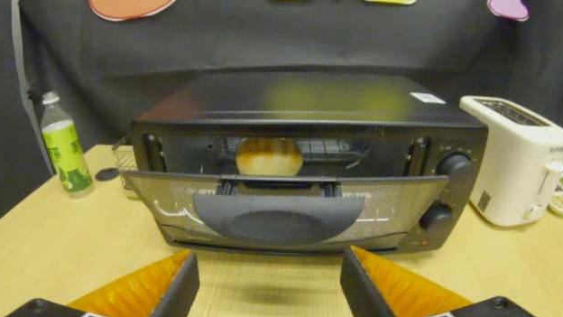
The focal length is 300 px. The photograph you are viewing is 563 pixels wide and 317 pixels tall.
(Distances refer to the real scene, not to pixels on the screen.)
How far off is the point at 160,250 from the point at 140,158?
155 mm

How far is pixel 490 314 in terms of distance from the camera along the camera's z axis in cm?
6.5

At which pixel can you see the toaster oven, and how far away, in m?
[309,99], 0.276 m

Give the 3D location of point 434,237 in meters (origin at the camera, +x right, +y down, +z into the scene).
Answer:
(0.164, 0.099, 0.277)

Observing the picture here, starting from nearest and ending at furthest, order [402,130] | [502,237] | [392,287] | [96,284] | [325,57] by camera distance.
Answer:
[392,287] < [402,130] < [96,284] < [502,237] < [325,57]

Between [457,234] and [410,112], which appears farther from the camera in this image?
[457,234]

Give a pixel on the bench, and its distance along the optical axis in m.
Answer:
(46,247), 0.297 m

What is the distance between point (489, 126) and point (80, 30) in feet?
2.86

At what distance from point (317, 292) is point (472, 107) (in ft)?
1.20

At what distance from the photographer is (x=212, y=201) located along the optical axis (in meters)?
0.18

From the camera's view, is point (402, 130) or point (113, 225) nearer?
point (402, 130)

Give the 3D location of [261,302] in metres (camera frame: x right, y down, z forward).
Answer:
(-0.019, 0.163, 0.261)

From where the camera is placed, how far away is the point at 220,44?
22.38 inches

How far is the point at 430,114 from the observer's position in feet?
0.78

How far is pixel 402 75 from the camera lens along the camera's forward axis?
1.920 feet

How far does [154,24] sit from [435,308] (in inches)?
27.63

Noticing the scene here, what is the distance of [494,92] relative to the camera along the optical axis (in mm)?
611

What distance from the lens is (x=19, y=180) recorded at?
1.909 feet

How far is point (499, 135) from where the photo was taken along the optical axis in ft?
1.01
